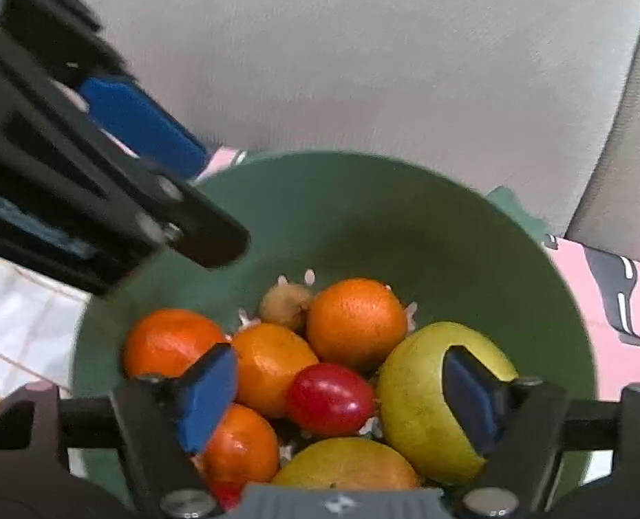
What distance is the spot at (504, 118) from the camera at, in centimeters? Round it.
30 centimeters.
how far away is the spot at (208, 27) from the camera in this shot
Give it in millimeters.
306 millimeters.
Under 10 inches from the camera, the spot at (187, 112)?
No.
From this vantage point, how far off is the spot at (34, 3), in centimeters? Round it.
11 centimeters.
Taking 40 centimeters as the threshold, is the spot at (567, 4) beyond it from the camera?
No.
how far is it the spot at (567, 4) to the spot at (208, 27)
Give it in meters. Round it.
0.23 meters.
